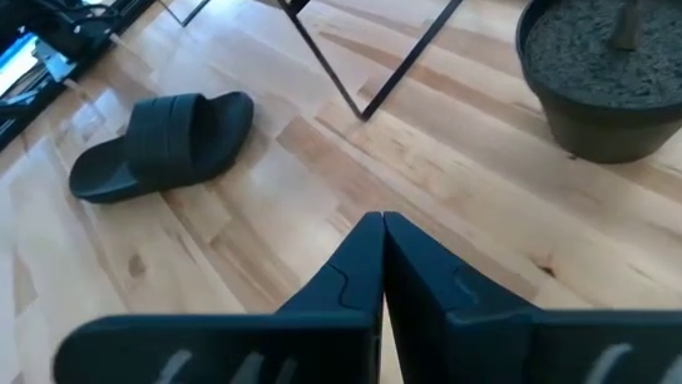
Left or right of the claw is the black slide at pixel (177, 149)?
Left.
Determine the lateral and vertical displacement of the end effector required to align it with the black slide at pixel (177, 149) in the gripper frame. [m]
0.191 meters to the left / 0.083 meters down.
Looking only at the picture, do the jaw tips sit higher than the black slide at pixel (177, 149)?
No.
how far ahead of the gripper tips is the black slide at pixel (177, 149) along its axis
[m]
Roughly 0.304 meters.
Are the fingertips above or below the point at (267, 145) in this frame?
Below.
